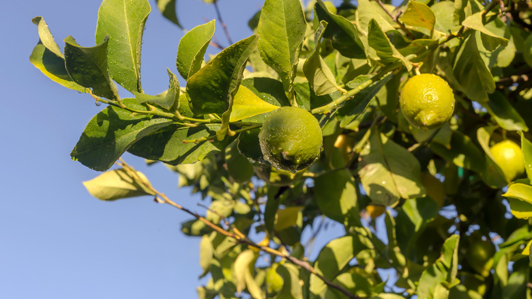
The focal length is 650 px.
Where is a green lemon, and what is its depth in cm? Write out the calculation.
Pixel: (290, 138)
Edges: (286, 106), (294, 172)
Span in the image = √((294 − 286)² + (172 − 106)²) = 66 px
Actual span ≈ 6.0 cm
Distance = focal length × actual span ÷ span in the image = 650 × 6.0 ÷ 66 = 59.1 cm
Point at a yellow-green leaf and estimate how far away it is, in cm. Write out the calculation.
Pixel: (248, 105)
Edges: (232, 105), (277, 106)
Span in the image = √((277 − 232)² + (106 − 105)²) = 45 px
Actual span ≈ 4.4 cm
Distance = focal length × actual span ÷ span in the image = 650 × 4.4 ÷ 45 = 63.6 cm
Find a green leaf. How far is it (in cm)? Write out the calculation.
Pixel: (175, 144)
Edges: (127, 149), (234, 138)
Span in the image = √((234 − 127)² + (149 − 138)²) = 108 px
Actual span ≈ 10.7 cm
Distance = focal length × actual span ÷ span in the image = 650 × 10.7 ÷ 108 = 64.4 cm
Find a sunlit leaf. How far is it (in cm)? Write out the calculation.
Pixel: (114, 134)
Edges: (73, 158), (164, 118)
Span in the image = √((164 − 73)² + (158 − 118)²) = 99 px
Actual span ≈ 9.6 cm
Distance = focal length × actual span ÷ span in the image = 650 × 9.6 ÷ 99 = 63.0 cm
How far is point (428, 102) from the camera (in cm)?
68.1
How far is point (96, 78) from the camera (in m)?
0.60
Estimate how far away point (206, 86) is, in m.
0.59
